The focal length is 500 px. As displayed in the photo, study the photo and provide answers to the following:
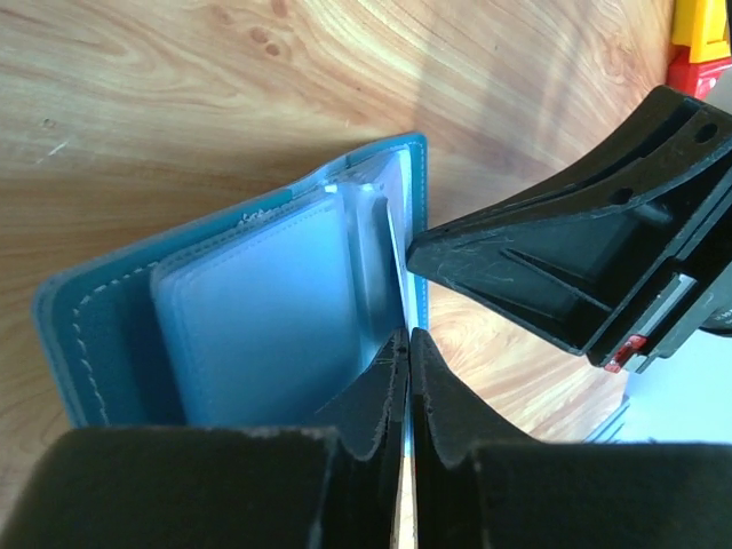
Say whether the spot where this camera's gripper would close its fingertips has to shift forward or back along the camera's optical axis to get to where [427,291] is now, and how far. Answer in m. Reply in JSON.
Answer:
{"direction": "forward", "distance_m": 0.076}

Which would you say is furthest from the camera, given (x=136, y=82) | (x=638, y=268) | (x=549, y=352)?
(x=549, y=352)

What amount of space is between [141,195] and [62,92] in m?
0.026

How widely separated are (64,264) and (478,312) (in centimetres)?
20.4

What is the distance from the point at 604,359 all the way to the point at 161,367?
154mm

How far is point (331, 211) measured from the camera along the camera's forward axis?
14.3cm

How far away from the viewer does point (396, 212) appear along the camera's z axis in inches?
6.98

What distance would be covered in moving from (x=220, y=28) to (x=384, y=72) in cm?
6.4

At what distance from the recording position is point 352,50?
16.0 cm

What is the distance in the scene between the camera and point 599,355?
184 millimetres

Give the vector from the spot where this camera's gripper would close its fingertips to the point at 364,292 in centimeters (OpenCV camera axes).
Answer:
(-1.3, -1.3, 0.8)

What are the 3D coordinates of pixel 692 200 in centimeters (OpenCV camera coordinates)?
(11.0, -2.5, 15.6)

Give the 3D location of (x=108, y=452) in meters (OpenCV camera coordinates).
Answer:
(-0.017, 0.012, 0.034)

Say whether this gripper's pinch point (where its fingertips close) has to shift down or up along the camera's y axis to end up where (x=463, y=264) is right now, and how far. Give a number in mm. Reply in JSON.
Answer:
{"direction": "up", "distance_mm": 23}

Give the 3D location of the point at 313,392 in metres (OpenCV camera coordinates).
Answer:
(-0.015, 0.034, 0.143)

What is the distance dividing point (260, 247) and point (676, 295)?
14.6 centimetres

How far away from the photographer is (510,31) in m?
0.228

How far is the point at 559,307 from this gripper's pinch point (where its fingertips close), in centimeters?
7.9

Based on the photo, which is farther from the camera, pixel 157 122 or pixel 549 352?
pixel 549 352

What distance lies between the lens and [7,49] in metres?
0.098

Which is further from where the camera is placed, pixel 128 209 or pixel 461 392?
pixel 128 209

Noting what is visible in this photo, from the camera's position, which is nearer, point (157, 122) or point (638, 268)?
point (157, 122)

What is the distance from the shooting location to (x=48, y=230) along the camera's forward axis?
11.0 centimetres

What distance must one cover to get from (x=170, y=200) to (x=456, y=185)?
0.134m

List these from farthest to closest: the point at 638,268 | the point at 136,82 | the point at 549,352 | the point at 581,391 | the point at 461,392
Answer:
the point at 581,391, the point at 549,352, the point at 638,268, the point at 136,82, the point at 461,392

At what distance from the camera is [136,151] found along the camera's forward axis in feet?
0.391

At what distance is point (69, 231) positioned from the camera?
0.371ft
